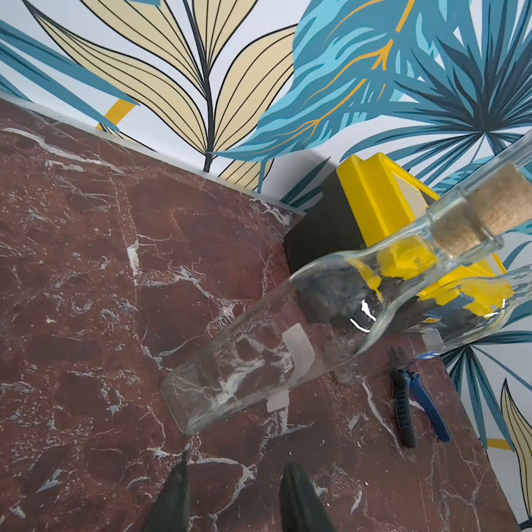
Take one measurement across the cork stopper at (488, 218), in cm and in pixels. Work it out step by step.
Actual size ≈ 1.9 cm
Edges: (469, 194), (501, 234)
Apparent size = √((501 − 469)² + (234 − 194)²) = 51 px
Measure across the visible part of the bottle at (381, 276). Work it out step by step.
Actual size ≈ 27.2 cm
Edges: (172, 415), (527, 181)
Apparent size = √((527 − 172)² + (415 − 181)²) = 425 px
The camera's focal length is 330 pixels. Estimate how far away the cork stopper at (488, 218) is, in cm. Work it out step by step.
Distance = focal length × actual size ÷ apparent size = 330 × 1.9 ÷ 51 = 12.3 cm
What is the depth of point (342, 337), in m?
0.17
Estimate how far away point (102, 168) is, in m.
0.38
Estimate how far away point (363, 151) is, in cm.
57.8
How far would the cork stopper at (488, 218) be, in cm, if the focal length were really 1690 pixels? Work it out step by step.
Distance = focal length × actual size ÷ apparent size = 1690 × 1.9 ÷ 51 = 63.0 cm
